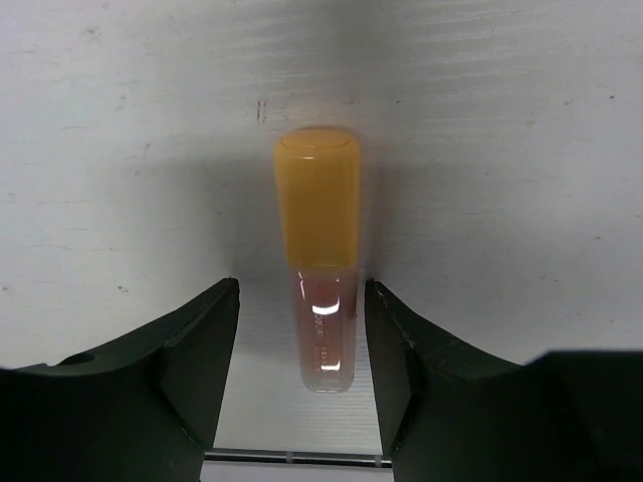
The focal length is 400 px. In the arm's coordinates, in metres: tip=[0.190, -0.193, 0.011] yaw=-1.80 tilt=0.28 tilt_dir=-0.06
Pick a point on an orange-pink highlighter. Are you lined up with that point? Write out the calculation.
Orange-pink highlighter: pixel (315, 160)
Going straight down, the gripper lands at: (299, 289)
Offset right in the image ~ 0.007 m
Offset up in the image ~ 0.057 m
Image right, in the arm's axes = (cos(yaw), sin(yaw)) = (cos(-1.80), sin(-1.80)) = (-0.227, -0.974)
Image up, in the arm's axes = (-sin(yaw), cos(yaw)) = (0.974, -0.227)
Move = offset right * image right + offset up * image up = 0.007 * (-0.227, -0.974) + 0.057 * (0.974, -0.227) = (0.054, -0.020) m
Goal = tip + move = (0.190, -0.193) + (0.054, -0.020) = (0.244, -0.213) m
Distance to move = sqrt(0.054**2 + (-0.020)**2) = 0.058 m
Lined up (within 0.02 m)? 0.058 >= 0.02, so no
